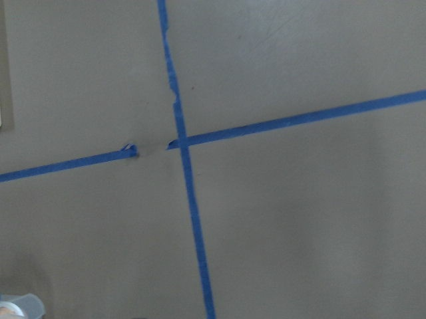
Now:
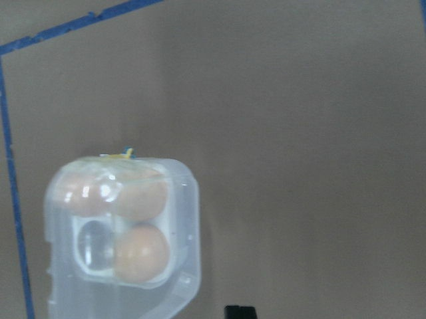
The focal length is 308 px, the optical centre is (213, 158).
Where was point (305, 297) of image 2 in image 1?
out of view
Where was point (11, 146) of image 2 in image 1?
out of view
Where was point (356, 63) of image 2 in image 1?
[162, 232]
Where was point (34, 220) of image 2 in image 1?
out of view
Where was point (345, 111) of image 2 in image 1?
[156, 264]
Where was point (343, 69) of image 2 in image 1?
[155, 235]
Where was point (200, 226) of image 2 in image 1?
out of view
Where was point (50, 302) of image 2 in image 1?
out of view
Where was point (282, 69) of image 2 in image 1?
[117, 231]
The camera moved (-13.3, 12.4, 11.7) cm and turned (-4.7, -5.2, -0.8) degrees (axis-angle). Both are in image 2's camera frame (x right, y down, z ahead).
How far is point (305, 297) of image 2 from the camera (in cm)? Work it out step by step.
Same point in image 1: out of view, so can't triangulate
Estimated depth ~ 24.7 cm
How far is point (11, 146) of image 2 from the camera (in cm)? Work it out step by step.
Same point in image 1: out of view, so can't triangulate
Estimated depth ~ 33.0 cm
